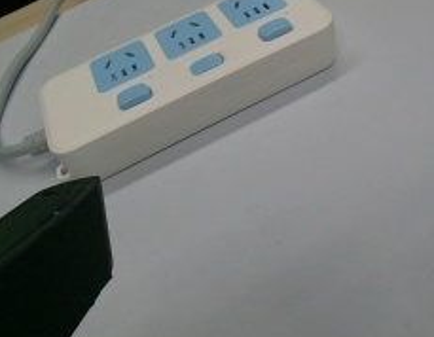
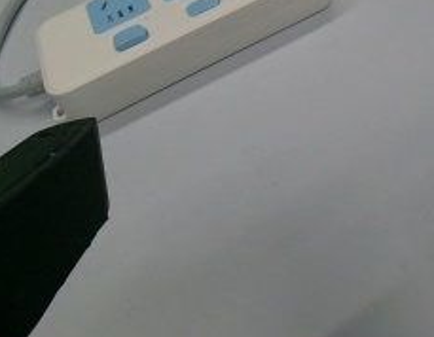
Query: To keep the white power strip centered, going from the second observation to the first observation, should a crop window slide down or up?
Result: down
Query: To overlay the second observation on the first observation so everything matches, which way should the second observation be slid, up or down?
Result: down
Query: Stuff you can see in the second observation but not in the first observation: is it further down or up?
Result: down
